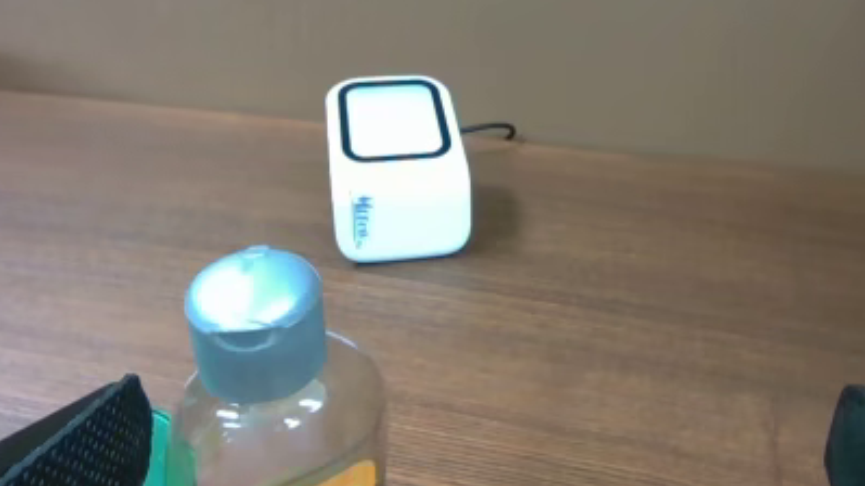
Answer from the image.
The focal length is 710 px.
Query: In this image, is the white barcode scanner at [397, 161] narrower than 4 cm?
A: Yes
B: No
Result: B
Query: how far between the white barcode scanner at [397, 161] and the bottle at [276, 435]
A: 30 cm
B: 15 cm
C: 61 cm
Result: A
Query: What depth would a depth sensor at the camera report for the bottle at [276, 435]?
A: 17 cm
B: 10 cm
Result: A
